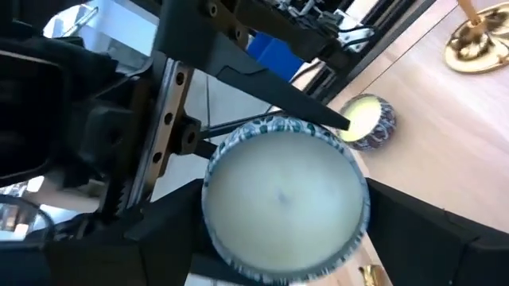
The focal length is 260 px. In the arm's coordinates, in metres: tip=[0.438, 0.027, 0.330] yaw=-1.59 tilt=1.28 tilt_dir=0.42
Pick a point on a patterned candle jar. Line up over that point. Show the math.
Patterned candle jar: at (285, 195)
Spot straight below the gripper: (469, 261)
Error right in the image ~ 0.011 m (measured parallel to the ground, though from here the point appears left of the landing spot)
Error up in the image ~ -0.011 m (measured parallel to the ground, though from here the point appears above the landing spot)
Image right, in the arm's axes = (cos(yaw), sin(yaw)) = (cos(-1.59), sin(-1.59)) = (-0.019, -1.000)
Image up, in the arm's axes = (-sin(yaw), cos(yaw)) = (1.000, -0.019)
Move = error right * image right + error up * image up = 0.011 * (-0.019, -1.000) + (-0.011) * (1.000, -0.019) = (-0.011, -0.011) m
Goal = tip + move = (0.438, 0.027) + (-0.011, -0.011) = (0.427, 0.016) m
Length of the move = sqrt((-0.011)**2 + (-0.011)**2) = 0.016 m
Lined up to begin with (within 0.02 m)? 0.016 < 0.02, so yes
